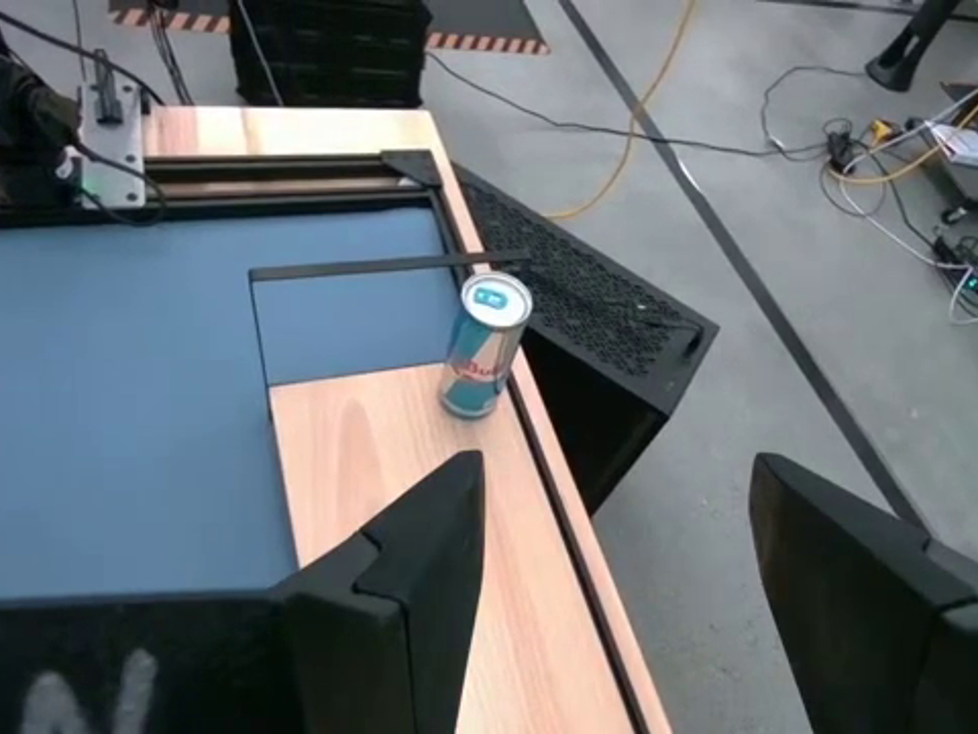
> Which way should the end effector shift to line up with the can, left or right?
left
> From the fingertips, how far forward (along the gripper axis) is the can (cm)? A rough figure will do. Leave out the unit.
38
